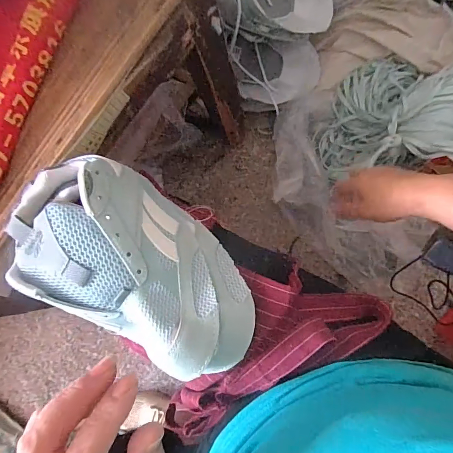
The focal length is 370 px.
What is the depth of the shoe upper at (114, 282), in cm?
32.6
